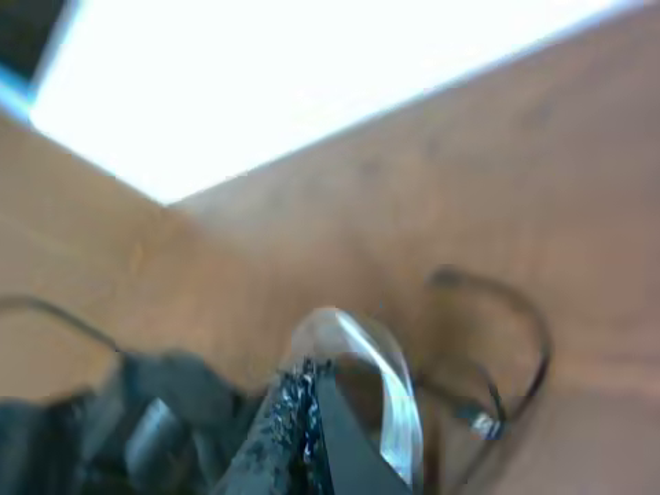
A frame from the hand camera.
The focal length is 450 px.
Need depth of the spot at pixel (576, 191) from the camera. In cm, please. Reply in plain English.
Seen from the camera, the spot at pixel (576, 191) lies at a depth of 36.7cm.
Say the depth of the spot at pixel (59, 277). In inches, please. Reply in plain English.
Relative to the camera, the spot at pixel (59, 277) sits at a depth of 36.4in.
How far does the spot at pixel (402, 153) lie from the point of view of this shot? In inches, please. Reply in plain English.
The z-distance from the camera to the spot at pixel (402, 153) is 21.2in.
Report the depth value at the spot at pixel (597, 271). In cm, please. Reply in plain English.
The range from the camera to the spot at pixel (597, 271) is 32.8cm.
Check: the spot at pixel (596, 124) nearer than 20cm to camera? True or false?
False.
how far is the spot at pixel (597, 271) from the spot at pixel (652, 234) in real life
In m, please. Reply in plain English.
distance from the spot at pixel (652, 234) to the spot at pixel (597, 271) is roughly 0.040m
